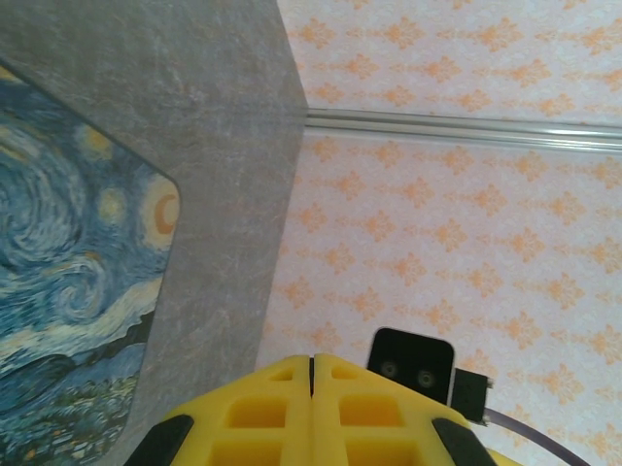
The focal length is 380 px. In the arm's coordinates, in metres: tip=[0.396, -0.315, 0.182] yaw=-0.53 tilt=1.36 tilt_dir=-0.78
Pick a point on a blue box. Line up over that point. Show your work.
Blue box: pixel (69, 291)
Going straight down, the gripper lands at: (4, 314)
Offset right in the image ≈ 0.020 m
Offset up in the image ≈ -0.012 m, after correcting for the viewing angle (in raw pixels, the point is above the landing spot)
Image right, in the arm's axes = (cos(yaw), sin(yaw)) = (cos(-0.53), sin(-0.53)) = (0.863, -0.506)
Image up, in the arm's axes = (-sin(yaw), cos(yaw)) = (0.506, 0.863)
Move = offset right * image right + offset up * image up = 0.020 * (0.863, -0.506) + (-0.012) * (0.506, 0.863) = (0.011, -0.020) m
Goal = tip + move = (0.396, -0.315) + (0.011, -0.020) = (0.407, -0.335) m
Distance to move = sqrt(0.011^2 + (-0.020)^2) = 0.023 m
Lined up before the move (within 0.02 m)? 0.023 >= 0.02, so no
